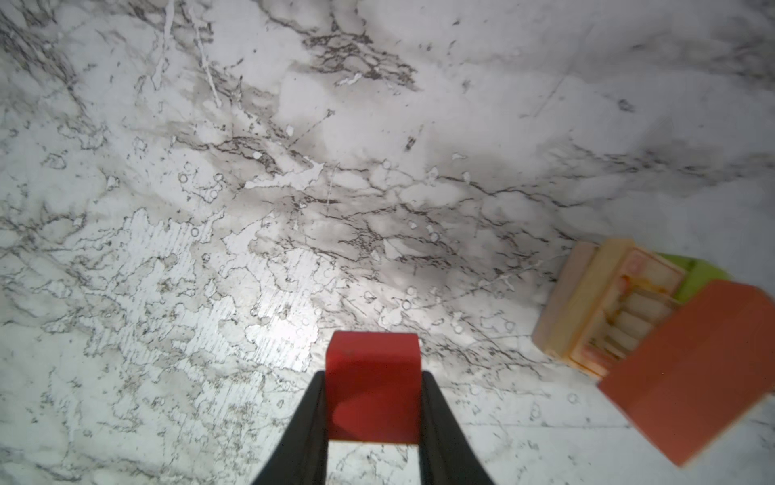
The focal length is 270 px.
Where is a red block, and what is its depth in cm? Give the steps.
Location: (372, 362)
Opposite edges: (325, 385), (420, 389)
Size in the image = sqrt((420 - 325)^2 + (389 - 385)^2) = 95 px
Real size: about 3.0 cm
Depth = focal length * real size / size in the image = 270 * 3.0 / 95 = 8.5 cm
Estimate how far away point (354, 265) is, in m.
0.160
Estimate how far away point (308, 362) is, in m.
0.165
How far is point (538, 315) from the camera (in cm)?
15.5
